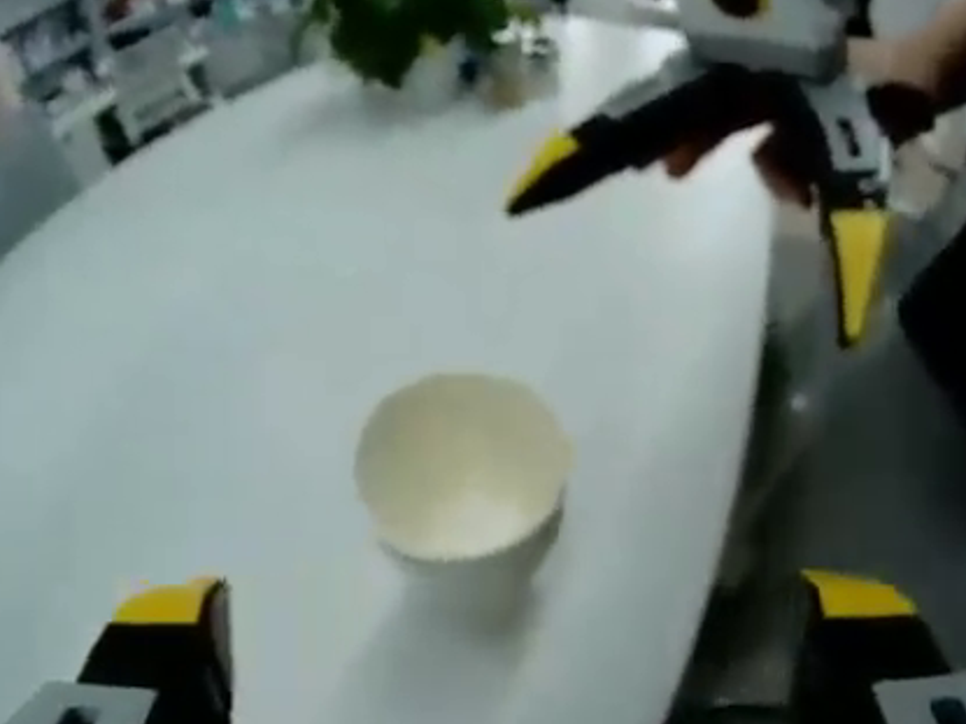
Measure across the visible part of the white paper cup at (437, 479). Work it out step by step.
True span ≈ 6.9 cm
Opposite edges: (356, 462), (559, 506)
Apparent span = √((559 - 356)² + (506 - 462)²) = 208 px
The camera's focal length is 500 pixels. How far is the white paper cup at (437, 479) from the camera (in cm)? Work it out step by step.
Depth = focal length · true span / apparent span = 500 · 6.9 / 208 = 16.6 cm
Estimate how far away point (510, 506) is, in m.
0.153
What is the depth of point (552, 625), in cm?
22.9
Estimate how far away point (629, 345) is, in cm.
35.7
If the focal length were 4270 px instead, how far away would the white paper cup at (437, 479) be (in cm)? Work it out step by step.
Depth = focal length · true span / apparent span = 4270 · 6.9 / 208 = 141.6 cm
